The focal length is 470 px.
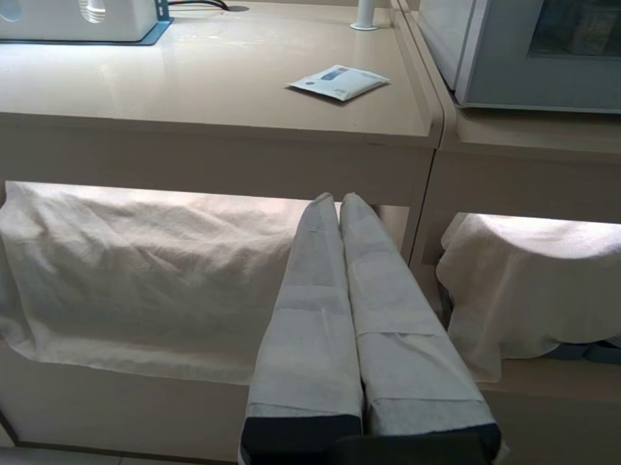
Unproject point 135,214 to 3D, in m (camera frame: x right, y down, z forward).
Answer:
(-0.346, -0.035, 0.910)

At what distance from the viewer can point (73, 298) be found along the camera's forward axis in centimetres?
90.1

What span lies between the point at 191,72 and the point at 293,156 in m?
0.250

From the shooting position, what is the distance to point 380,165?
23.04 inches

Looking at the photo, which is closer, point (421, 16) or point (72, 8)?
point (72, 8)

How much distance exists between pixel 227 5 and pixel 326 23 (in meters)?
0.263

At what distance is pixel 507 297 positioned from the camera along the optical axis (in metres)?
0.843

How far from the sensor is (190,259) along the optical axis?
2.828 ft

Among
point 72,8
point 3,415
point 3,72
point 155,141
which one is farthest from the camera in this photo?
point 3,415

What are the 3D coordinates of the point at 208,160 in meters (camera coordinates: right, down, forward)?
(-0.131, -0.091, 0.590)

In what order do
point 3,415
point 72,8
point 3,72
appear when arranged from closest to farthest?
point 3,72
point 72,8
point 3,415

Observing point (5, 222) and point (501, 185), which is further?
point (5, 222)

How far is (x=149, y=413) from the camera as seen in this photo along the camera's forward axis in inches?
38.32

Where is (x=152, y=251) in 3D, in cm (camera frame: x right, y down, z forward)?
(-29.7, 3.7, 86.7)

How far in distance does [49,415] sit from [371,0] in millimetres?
1118

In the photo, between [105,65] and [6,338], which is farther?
[6,338]

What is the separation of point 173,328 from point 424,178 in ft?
1.866

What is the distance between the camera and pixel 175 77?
0.677m

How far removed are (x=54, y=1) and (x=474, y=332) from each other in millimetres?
942

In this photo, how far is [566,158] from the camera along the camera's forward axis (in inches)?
22.02

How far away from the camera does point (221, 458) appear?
108.1 centimetres

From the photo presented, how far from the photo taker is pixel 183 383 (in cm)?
89.0

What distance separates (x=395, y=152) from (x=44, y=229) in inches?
27.72
